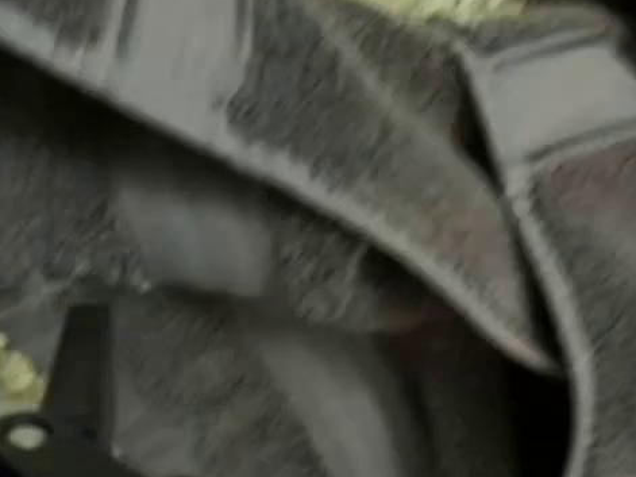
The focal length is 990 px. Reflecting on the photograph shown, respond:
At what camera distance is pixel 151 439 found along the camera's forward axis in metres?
0.31

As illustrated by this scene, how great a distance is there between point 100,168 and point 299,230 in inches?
2.19

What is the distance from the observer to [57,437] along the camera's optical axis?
0.11 meters

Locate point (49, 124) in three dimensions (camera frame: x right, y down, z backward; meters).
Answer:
(-0.073, -0.031, -0.261)

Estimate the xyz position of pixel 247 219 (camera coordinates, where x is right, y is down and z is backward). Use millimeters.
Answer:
(-19, -5, -265)

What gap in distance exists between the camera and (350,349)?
1.098 ft

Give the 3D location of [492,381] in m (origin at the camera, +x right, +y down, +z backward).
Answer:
(0.058, 0.049, -0.346)

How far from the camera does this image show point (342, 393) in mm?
338

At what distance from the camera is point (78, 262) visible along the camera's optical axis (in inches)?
10.40

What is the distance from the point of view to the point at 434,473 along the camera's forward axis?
14.33 inches

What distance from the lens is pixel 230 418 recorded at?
319 millimetres

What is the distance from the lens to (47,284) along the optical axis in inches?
10.49

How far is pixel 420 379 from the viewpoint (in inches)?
13.80

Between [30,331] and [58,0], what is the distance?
10.3 cm

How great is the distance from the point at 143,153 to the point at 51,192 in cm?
2.7
